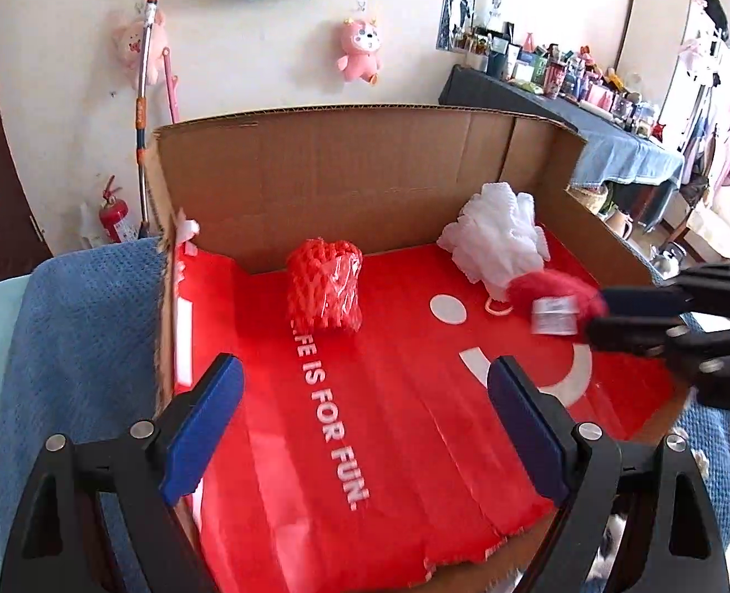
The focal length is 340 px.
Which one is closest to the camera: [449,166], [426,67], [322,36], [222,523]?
[222,523]

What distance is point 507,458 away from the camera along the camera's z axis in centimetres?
19.1

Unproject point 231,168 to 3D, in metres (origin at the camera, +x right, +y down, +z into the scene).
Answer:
(-0.089, -0.083, 0.204)

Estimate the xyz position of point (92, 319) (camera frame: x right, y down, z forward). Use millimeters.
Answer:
(-228, 25, 221)

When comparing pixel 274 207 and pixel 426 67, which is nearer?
pixel 274 207

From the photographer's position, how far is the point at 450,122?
0.763ft

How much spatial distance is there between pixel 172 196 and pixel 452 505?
0.872 feet

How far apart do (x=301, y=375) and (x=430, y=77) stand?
1.344 m

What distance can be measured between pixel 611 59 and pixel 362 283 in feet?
7.426

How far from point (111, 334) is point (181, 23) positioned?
1.053 m

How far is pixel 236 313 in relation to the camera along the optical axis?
23.2 cm

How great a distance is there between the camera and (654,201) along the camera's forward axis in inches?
51.44

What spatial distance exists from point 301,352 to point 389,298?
0.278ft

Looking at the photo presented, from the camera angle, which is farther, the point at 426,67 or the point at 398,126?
the point at 426,67

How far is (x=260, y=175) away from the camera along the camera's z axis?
216 mm

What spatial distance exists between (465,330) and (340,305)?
0.346 feet

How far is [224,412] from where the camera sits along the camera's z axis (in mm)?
95

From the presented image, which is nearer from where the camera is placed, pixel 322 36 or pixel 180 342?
pixel 180 342

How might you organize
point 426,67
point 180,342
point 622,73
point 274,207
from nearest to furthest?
1. point 180,342
2. point 274,207
3. point 426,67
4. point 622,73

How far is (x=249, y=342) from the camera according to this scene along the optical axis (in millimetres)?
222

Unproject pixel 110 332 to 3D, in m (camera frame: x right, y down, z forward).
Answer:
(-0.203, 0.033, 0.218)

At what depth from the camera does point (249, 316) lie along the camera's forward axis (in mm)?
239

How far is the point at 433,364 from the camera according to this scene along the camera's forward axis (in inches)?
9.34
